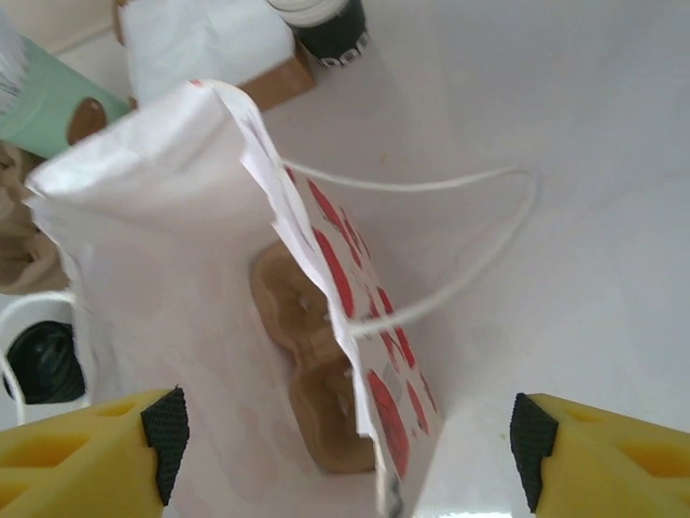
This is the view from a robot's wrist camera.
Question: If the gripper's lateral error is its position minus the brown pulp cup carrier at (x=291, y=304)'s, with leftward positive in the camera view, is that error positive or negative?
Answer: negative

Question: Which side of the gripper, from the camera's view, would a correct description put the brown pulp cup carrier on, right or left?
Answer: left

